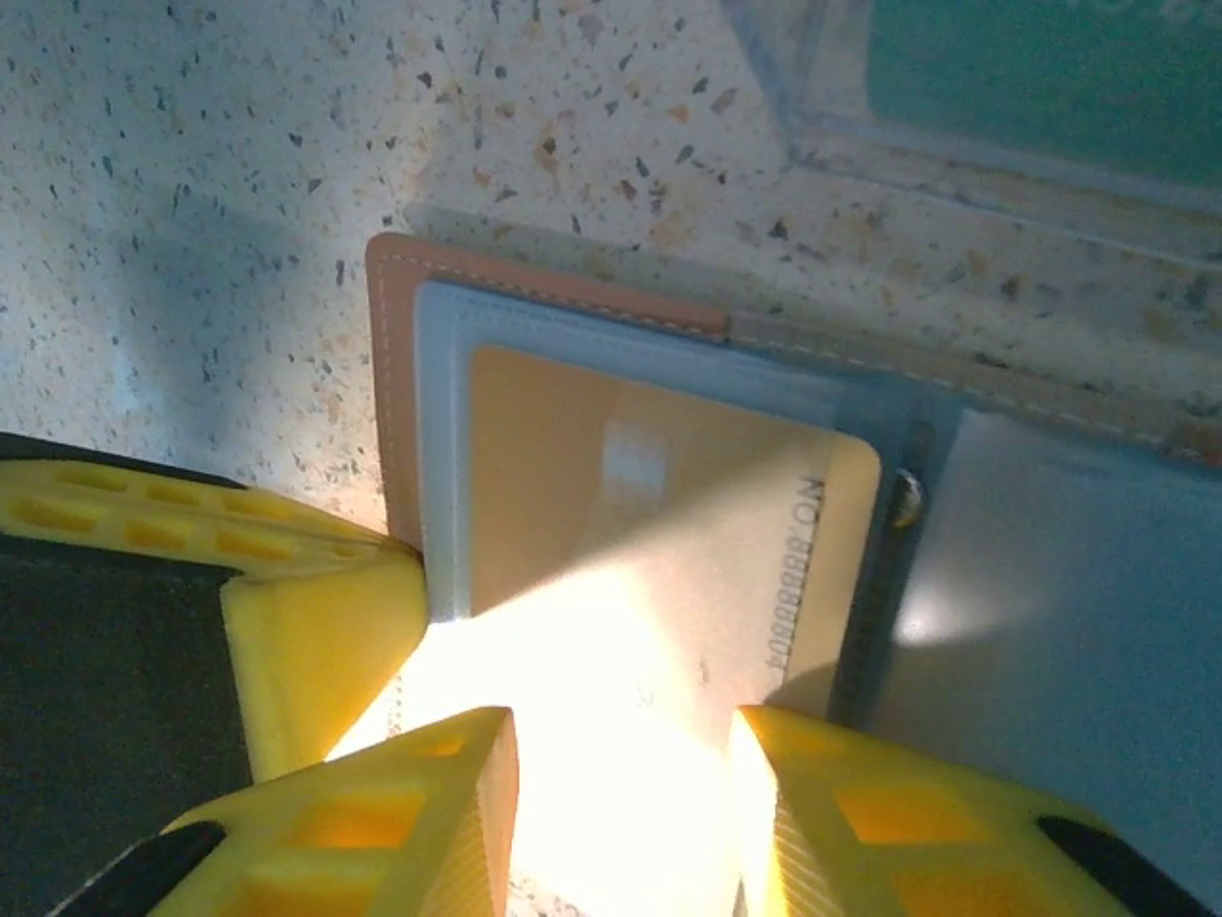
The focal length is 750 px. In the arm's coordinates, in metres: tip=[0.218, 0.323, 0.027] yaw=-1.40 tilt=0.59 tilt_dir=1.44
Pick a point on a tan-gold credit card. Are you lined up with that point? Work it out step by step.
Tan-gold credit card: pixel (648, 516)
Where the gripper would land: (674, 693)
Gap right in the image ≈ -0.004 m
Gap up in the image ≈ 0.026 m
Image right, in the arm's axes = (cos(yaw), sin(yaw)) = (cos(-1.40), sin(-1.40)) = (0.170, -0.985)
Image up, in the arm's axes = (-sin(yaw), cos(yaw)) = (0.985, 0.170)
Move = gap right · image right + gap up · image up = -0.004 · (0.170, -0.985) + 0.026 · (0.985, 0.170) = (0.025, 0.008) m
New position = tip + move = (0.218, 0.323) + (0.025, 0.008) = (0.243, 0.331) m
Distance to move = √(0.025² + 0.008²) = 0.026 m
Lined up (within 0.02 m)? 0.026 ≥ 0.02, so no
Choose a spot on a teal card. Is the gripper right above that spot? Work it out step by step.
Teal card: pixel (1043, 69)
Where the gripper would land: (674, 693)
Gap right in the image ≈ 0.035 m
Gap up in the image ≈ 0.074 m
Image right, in the arm's axes = (cos(yaw), sin(yaw)) = (cos(-1.40), sin(-1.40)) = (0.170, -0.985)
Image up, in the arm's axes = (-sin(yaw), cos(yaw)) = (0.985, 0.170)
Move = gap right · image right + gap up · image up = 0.035 · (0.170, -0.985) + 0.074 · (0.985, 0.170) = (0.079, -0.022) m
New position = tip + move = (0.218, 0.323) + (0.079, -0.022) = (0.297, 0.301) m
Distance to move = √(0.079² + (-0.022)²) = 0.082 m
Lined up (within 0.02 m)? 0.082 ≥ 0.02, so no
